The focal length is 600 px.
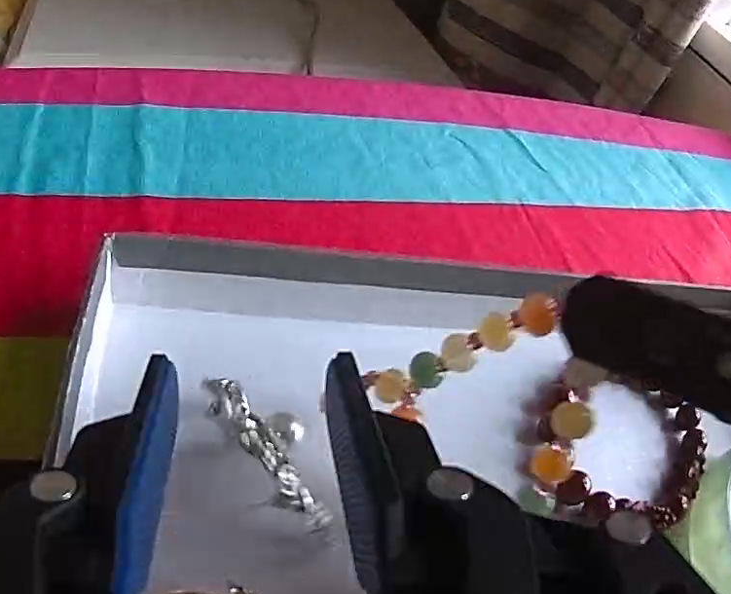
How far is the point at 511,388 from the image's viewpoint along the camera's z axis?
0.213m

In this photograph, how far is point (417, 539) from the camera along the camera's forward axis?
0.078 meters

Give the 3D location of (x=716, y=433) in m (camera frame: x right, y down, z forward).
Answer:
(0.158, 0.064, 0.230)

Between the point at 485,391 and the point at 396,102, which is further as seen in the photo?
the point at 396,102

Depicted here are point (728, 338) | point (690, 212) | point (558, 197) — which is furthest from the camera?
point (690, 212)

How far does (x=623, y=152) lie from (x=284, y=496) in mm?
327

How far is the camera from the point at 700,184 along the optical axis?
0.389 metres

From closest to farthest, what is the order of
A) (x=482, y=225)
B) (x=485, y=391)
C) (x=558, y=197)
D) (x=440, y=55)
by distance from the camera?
(x=485, y=391)
(x=482, y=225)
(x=558, y=197)
(x=440, y=55)

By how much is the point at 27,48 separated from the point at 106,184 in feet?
1.368

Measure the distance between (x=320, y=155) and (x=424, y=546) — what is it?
0.730 feet

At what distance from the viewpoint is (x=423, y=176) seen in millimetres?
287

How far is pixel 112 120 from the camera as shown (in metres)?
0.247

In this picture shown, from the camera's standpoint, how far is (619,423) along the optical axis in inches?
8.56

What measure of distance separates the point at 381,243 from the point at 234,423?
106mm

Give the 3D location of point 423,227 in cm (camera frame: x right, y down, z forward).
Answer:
(2.6, -3.0, 26.2)

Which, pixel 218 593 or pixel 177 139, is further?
pixel 177 139

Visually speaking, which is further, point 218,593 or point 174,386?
point 218,593

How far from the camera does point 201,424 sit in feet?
0.554

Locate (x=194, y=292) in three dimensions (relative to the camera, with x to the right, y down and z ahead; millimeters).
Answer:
(-54, -1, 185)

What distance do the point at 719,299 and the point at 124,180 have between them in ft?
0.898

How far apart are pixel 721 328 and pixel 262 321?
140mm

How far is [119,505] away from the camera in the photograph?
75mm

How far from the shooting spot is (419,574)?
7.3 cm
